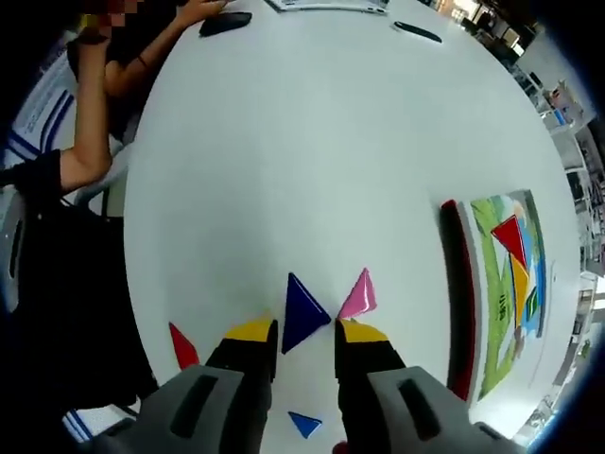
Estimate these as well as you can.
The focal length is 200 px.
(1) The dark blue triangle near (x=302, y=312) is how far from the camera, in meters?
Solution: 0.121 meters
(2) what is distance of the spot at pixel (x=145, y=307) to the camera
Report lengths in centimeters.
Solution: 12.0 centimeters
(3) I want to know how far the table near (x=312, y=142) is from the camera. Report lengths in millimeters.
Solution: 146 millimeters
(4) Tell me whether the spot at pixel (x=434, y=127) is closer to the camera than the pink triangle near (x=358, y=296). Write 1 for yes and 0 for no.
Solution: 0
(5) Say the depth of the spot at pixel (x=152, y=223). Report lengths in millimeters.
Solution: 134 millimeters
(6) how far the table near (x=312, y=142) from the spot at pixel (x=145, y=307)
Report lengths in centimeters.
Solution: 19.8 centimeters
